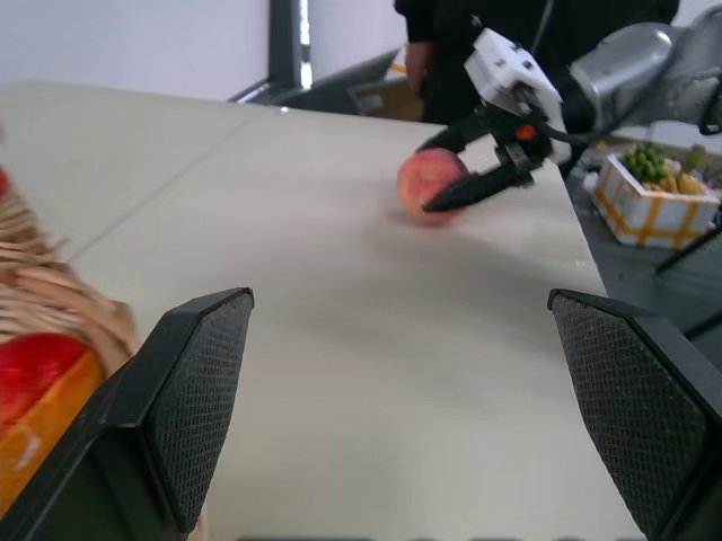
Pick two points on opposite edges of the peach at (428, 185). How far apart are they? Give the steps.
Actual span ≈ 5.9 cm
Endpoints: (420, 221), (437, 149)
Span in the image = sqrt((437 - 420)^2 + (221 - 149)^2) = 74 px
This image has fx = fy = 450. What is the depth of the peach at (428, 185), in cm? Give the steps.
Depth = focal length * actual span / span in the image = 450 * 5.9 / 74 = 35.9 cm
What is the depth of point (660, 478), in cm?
6.6
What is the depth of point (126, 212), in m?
0.376
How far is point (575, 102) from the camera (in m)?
0.319
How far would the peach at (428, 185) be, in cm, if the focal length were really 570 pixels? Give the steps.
Depth = focal length * actual span / span in the image = 570 * 5.9 / 74 = 45.4 cm
